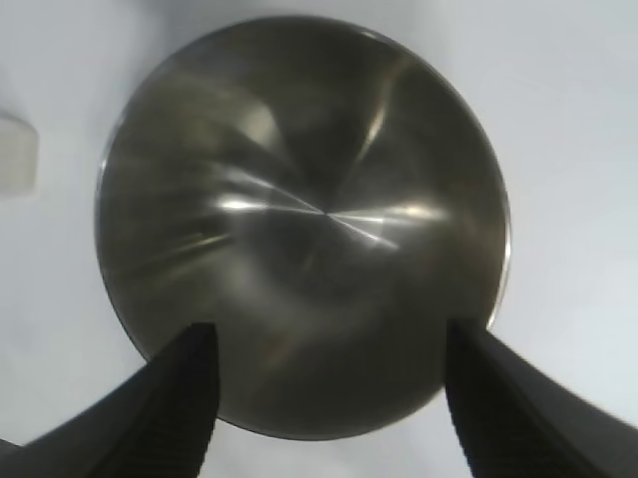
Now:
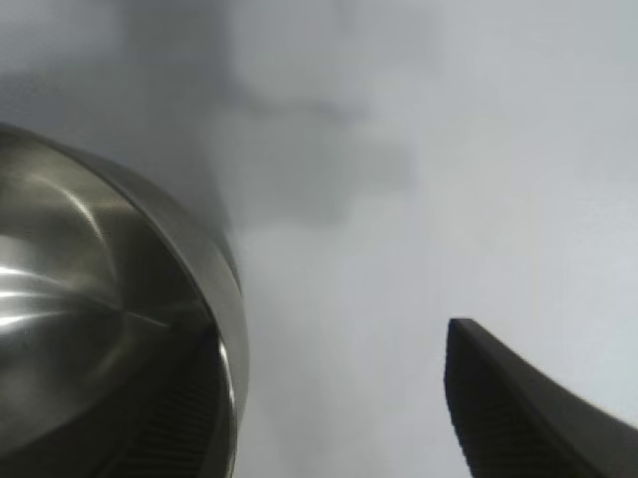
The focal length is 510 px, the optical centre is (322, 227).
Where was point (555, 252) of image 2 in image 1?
[508, 149]
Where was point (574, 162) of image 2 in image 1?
[522, 77]
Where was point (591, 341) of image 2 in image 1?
[537, 220]
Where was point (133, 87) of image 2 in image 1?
[183, 25]
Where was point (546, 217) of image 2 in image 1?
[501, 121]
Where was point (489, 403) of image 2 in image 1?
on the gripper
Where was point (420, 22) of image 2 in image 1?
out of view
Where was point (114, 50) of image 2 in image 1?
out of view
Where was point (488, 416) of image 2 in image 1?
on the gripper
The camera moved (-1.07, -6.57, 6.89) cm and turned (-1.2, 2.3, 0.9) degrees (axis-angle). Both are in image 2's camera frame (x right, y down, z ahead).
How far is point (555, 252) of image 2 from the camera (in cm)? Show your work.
Match in image 1: (508, 149)
Lens distortion: small
With the camera's turn undone = (508, 149) rotated by (1.2, -2.3, -0.9) degrees = (484, 136)
Parallax in y = 136 − 252 = -116 px
Pixels from centre = 136 − 227 = -91 px
Depth = (focal length × move down − pixels from centre × move ahead) / parallax = (510 × (-6.57) − (-91) × 6.89) / (-116) = (-3350.7 − (-626.99)) / (-116) = -2723.71 / (-116) = 23.5 cm
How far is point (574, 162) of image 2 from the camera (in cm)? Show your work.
Match in image 1: (522, 77)
Lens distortion: small
With the camera's turn undone = (522, 77) rotated by (1.2, -2.3, -0.9) degrees = (497, 65)
Parallax in y = 65 − 162 = -97 px
Pixels from centre = 65 − 227 = -162 px
Depth = (focal length × move down − pixels from centre × move ahead) / parallax = (510 × (-6.57) − (-162) × 6.89) / (-97) = (-3350.7 − (-1116.18)) / (-97) = -2234.52 / (-97) = 23.0 cm
